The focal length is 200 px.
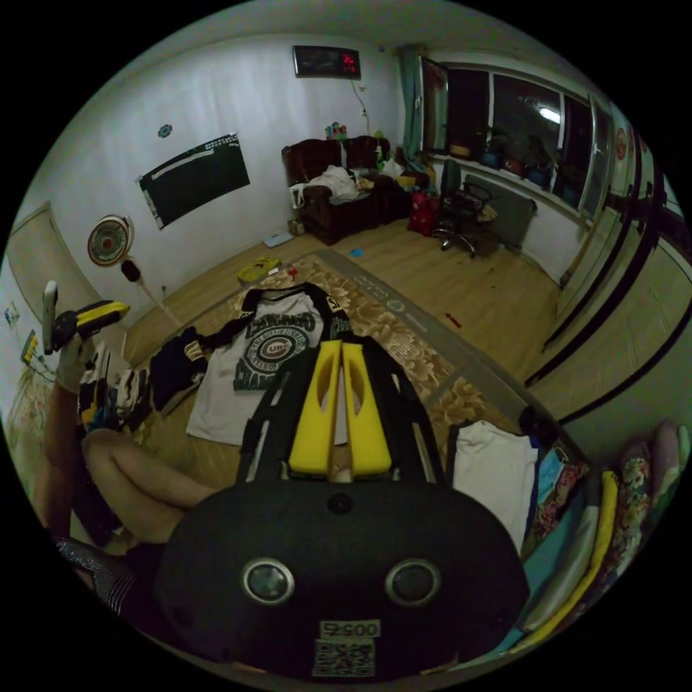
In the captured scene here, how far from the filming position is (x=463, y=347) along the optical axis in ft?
2.331

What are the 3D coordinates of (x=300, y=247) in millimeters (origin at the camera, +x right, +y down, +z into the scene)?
(-534, -1200, 2152)

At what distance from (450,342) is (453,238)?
2.001 m

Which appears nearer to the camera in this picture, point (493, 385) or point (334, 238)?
point (493, 385)

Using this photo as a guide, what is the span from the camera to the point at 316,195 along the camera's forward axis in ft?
5.393

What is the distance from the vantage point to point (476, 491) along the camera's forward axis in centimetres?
38.3

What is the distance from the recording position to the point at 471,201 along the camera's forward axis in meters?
1.422

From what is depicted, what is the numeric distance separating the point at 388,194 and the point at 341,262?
71.25 inches

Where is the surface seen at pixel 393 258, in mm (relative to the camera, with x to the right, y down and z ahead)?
(479, -927, 1887)

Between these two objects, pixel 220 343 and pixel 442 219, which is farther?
pixel 442 219

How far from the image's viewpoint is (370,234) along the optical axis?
220.6cm

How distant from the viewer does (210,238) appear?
1.921 m

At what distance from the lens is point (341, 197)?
1789mm

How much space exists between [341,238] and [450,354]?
203.2 centimetres

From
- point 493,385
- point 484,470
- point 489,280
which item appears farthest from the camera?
point 489,280

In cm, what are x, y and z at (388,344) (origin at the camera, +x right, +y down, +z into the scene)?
(15.3, -2.3, 72.9)

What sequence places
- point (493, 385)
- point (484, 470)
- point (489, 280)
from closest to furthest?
point (484, 470), point (493, 385), point (489, 280)

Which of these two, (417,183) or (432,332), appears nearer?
(432,332)

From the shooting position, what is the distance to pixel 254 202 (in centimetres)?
193.9

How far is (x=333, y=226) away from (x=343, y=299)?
5.127 feet

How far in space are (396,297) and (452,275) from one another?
4.016 ft

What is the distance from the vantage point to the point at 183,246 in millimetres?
1762

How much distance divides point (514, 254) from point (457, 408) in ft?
9.202
